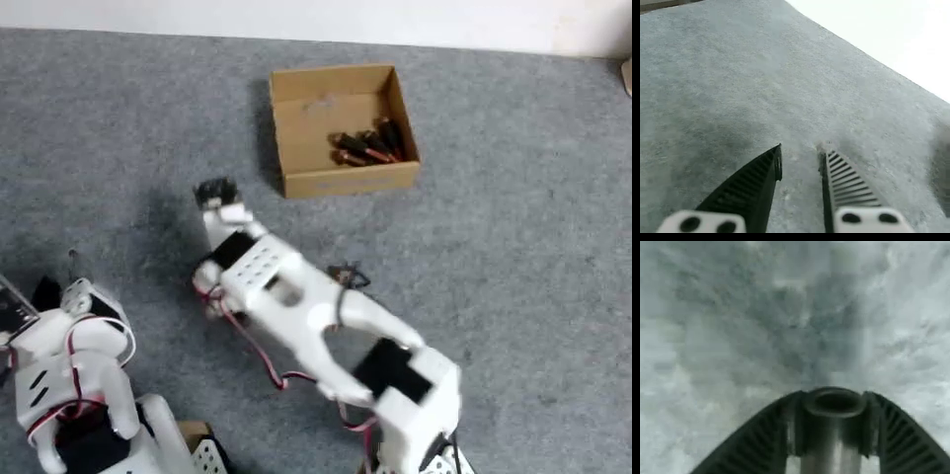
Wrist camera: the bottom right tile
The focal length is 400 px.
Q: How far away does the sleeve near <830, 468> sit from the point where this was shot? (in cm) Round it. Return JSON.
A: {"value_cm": 11}
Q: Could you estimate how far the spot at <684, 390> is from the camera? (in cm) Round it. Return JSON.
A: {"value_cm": 16}
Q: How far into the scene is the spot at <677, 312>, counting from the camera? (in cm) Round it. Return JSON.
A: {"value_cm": 14}
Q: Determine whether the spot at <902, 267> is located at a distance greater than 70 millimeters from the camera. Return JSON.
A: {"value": true}
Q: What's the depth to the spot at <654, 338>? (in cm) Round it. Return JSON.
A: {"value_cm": 15}
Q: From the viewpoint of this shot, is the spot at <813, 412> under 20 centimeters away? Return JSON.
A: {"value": true}
